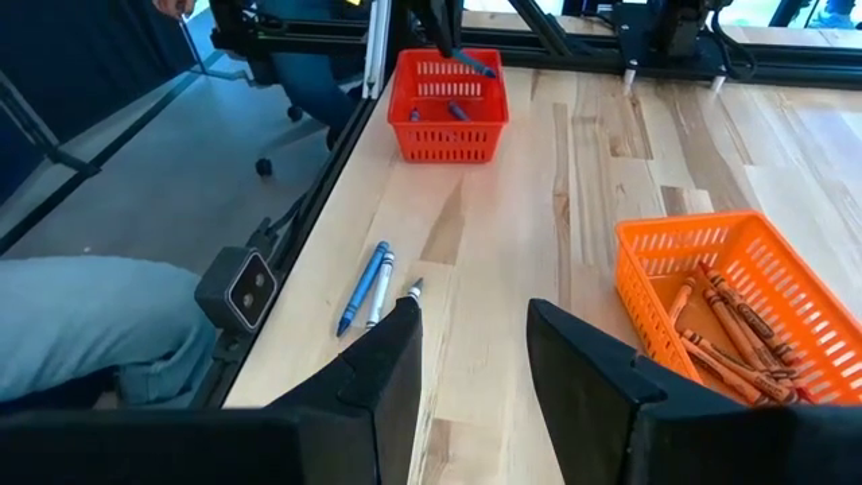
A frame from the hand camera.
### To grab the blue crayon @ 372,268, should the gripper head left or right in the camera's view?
Left

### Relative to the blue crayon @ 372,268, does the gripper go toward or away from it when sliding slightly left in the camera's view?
Toward

